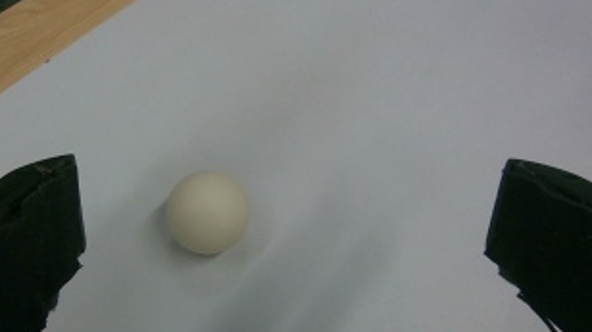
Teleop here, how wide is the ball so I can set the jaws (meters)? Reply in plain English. Around 0.040 meters across.
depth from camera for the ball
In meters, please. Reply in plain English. It's 0.189 meters away.
